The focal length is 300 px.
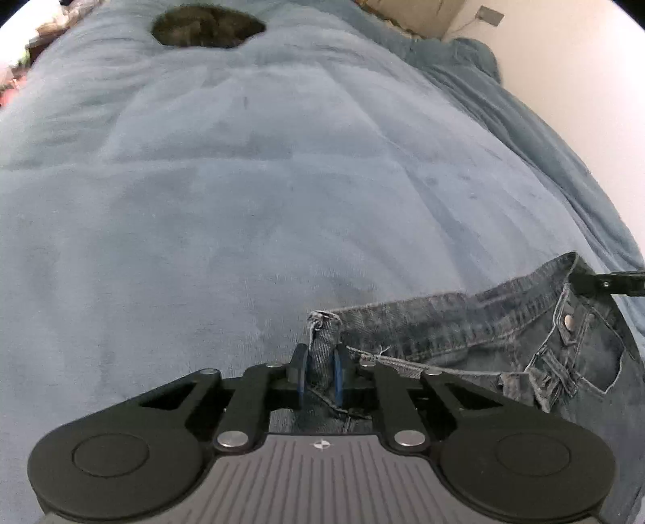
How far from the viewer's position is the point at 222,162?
0.691ft

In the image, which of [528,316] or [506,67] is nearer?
[528,316]

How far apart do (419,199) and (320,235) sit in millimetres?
104

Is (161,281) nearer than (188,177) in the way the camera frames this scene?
Yes

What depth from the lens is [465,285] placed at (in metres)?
0.20

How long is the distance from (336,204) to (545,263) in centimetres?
20.6

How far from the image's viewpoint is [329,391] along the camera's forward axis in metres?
0.13

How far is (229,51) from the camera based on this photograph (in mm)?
379

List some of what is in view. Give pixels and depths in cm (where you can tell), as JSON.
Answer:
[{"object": "light blue plush blanket", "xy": [241, 201], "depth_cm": 19.3}, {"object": "white wall", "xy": [584, 81]}]

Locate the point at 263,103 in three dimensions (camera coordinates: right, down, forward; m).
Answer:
(-0.062, -0.180, 0.277)

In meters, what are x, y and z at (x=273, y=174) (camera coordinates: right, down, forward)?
(-0.036, -0.075, 0.216)

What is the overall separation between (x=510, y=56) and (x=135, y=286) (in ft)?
4.58

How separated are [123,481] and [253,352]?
10.3 centimetres

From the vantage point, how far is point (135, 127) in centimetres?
21.1

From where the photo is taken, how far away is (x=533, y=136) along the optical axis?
642mm

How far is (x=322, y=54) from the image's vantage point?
0.41 m

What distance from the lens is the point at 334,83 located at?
0.35 metres

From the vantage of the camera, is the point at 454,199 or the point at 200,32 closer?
the point at 454,199
